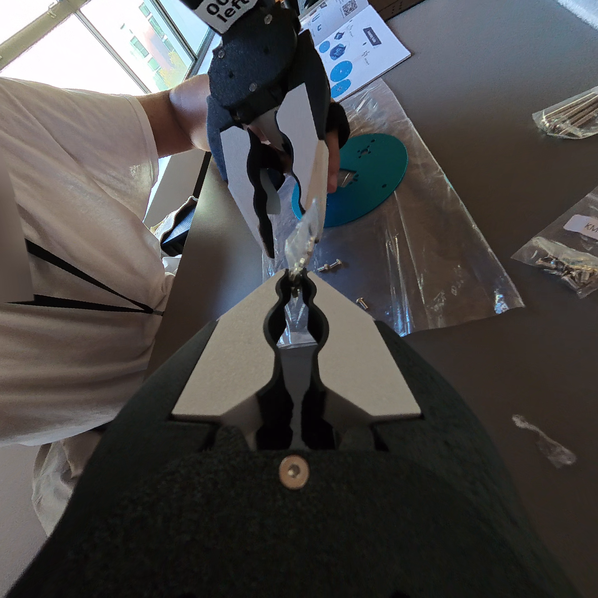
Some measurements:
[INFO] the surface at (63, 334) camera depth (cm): 31.8
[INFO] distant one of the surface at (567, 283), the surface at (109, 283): surface at (109, 283)
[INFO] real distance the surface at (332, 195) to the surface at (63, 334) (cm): 37.0
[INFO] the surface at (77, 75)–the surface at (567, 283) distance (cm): 289.4
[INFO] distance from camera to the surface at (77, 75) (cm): 180.6
